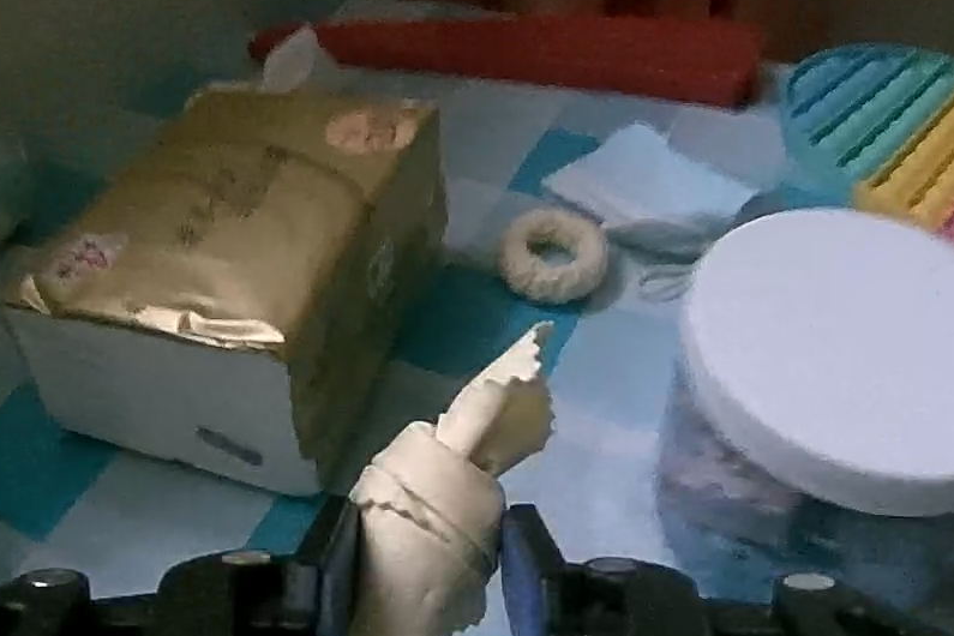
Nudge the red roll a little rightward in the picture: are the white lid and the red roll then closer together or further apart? Closer together.
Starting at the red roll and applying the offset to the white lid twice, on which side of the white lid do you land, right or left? Right.
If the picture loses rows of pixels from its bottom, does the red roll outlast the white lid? Yes.
